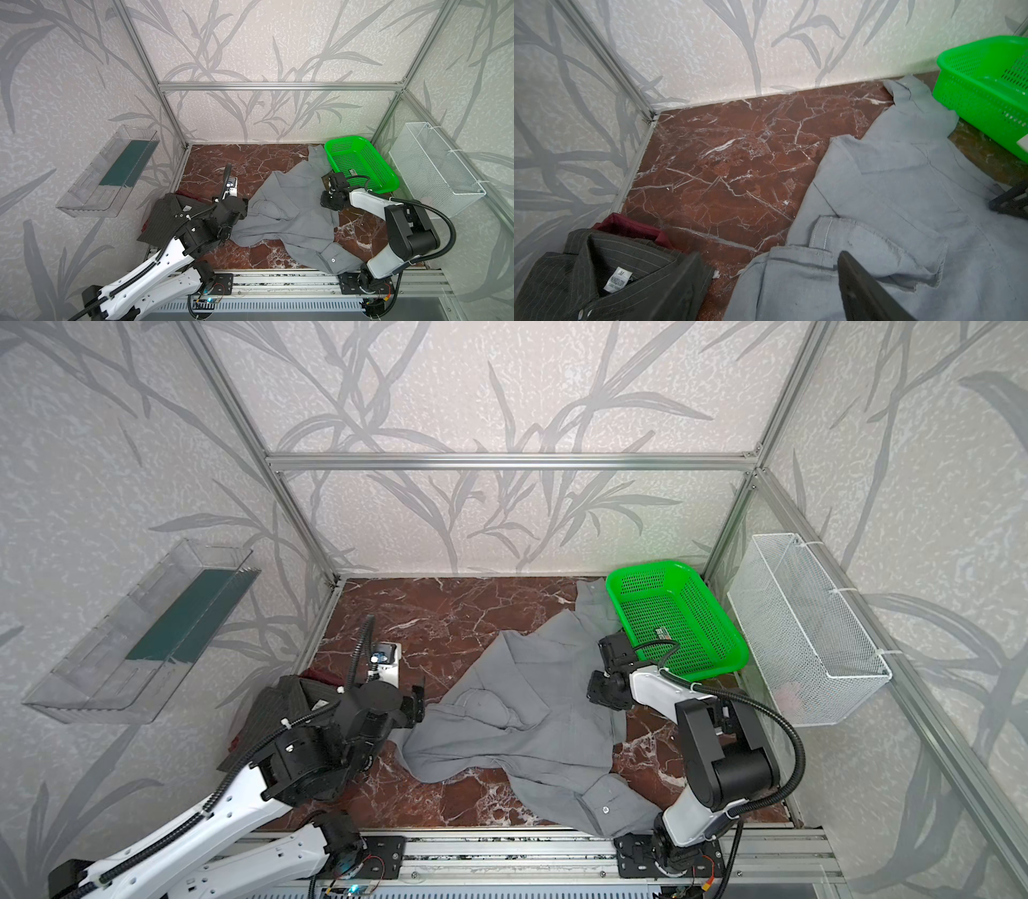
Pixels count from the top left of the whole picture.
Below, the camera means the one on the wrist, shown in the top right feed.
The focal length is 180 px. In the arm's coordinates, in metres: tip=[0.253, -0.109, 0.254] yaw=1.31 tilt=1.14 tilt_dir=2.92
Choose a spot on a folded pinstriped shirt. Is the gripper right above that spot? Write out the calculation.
Folded pinstriped shirt: at (584, 277)
Where the gripper would land: (779, 296)
Error right in the image: about -0.280 m
Error up in the image: about 0.021 m
Image right, in the arm's axes = (cos(yaw), sin(yaw)) = (cos(1.31), sin(1.31)) = (0.258, 0.966)
Image up, in the arm's axes = (-sin(yaw), cos(yaw)) = (-0.966, 0.258)
Move = error right * image right + error up * image up = -0.280 * (0.258, 0.966) + 0.021 * (-0.966, 0.258) = (-0.093, -0.265) m
Target = tip + move = (0.253, -0.109) + (-0.093, -0.265) = (0.160, -0.374) m
Length of the move = sqrt((-0.093)^2 + (-0.265)^2) = 0.281 m
Lined up (within 0.02 m)? 0.281 >= 0.02, so no
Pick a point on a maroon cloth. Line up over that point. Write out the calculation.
Maroon cloth: at (630, 225)
Where the gripper would land: (779, 296)
Error right in the image: about -0.272 m
Error up in the image: about 0.102 m
Image right, in the arm's axes = (cos(yaw), sin(yaw)) = (cos(1.31), sin(1.31)) = (0.258, 0.966)
Image up, in the arm's axes = (-sin(yaw), cos(yaw)) = (-0.966, 0.258)
Move = error right * image right + error up * image up = -0.272 * (0.258, 0.966) + 0.102 * (-0.966, 0.258) = (-0.169, -0.236) m
Target = tip + move = (0.253, -0.109) + (-0.169, -0.236) = (0.084, -0.345) m
Length of the move = sqrt((-0.169)^2 + (-0.236)^2) = 0.290 m
Lined up already (within 0.02 m)? 0.290 >= 0.02, so no
